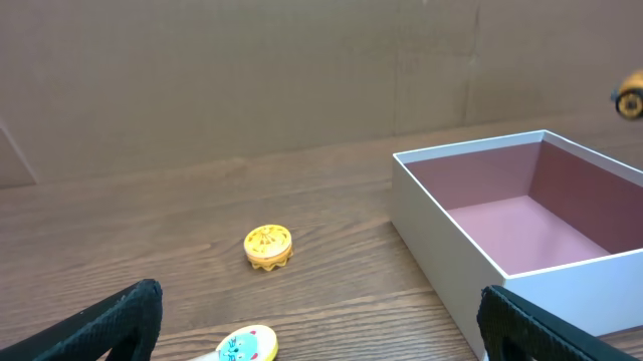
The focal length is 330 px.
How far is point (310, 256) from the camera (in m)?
0.36
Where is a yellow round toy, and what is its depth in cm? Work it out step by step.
Pixel: (267, 246)
Opposite edges: (245, 254), (292, 240)
Span in the image = sqrt((292 - 245)**2 + (254 - 240)**2) = 49 px
True span ~ 4.9 cm
Distance = focal length * true span / span in the image = 330 * 4.9 / 49 = 33.0 cm
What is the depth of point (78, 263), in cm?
38.0
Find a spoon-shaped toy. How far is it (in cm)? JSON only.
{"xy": [246, 345], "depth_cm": 25.2}
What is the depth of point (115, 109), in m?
0.53
